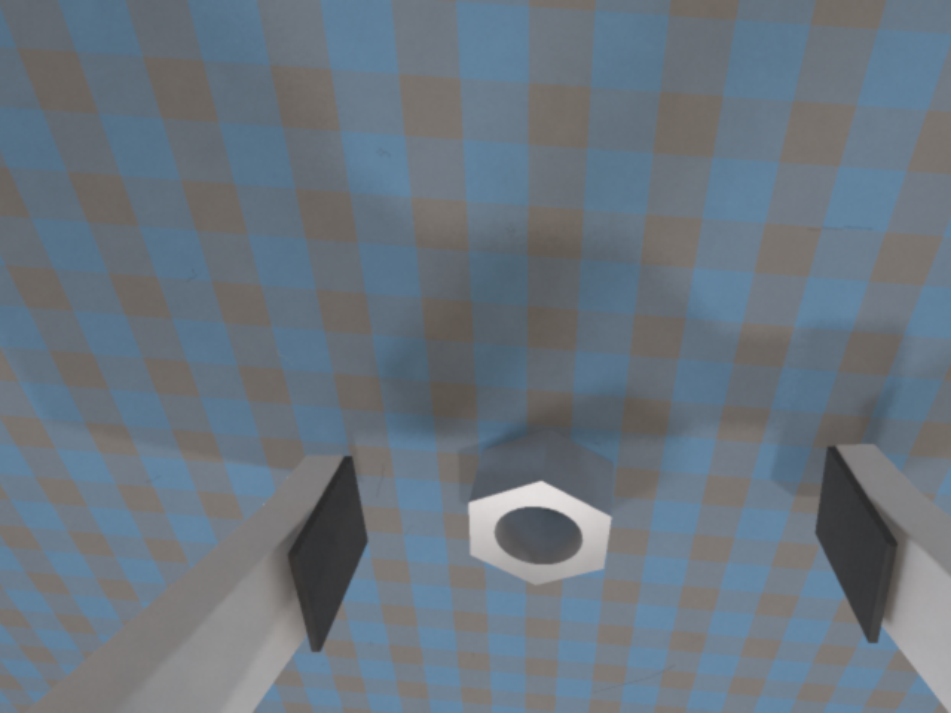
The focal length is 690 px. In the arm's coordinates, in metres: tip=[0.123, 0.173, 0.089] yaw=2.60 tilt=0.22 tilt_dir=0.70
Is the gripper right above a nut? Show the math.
Nut: at (534, 531)
Spot straight below the gripper: (592, 454)
Offset right in the picture ≈ -0.015 m
Offset up in the picture ≈ -0.020 m
Picture right, in the arm's axes = (cos(yaw), sin(yaw)) = (cos(2.60), sin(2.60)) = (-0.857, 0.516)
Picture up, in the arm's axes = (-sin(yaw), cos(yaw)) = (-0.516, -0.857)
Move = offset right × picture right + offset up × picture up = -0.015 × (-0.857, 0.516) + (-0.020) × (-0.516, -0.857) = (0.023, 0.009) m
Target = tip + move = (0.123, 0.173) + (0.023, 0.009) = (0.146, 0.182) m
Length of the move = √(0.023² + 0.009²) = 0.025 m
Lined up (within 0.02 m)? 0.025 ≥ 0.02, so no
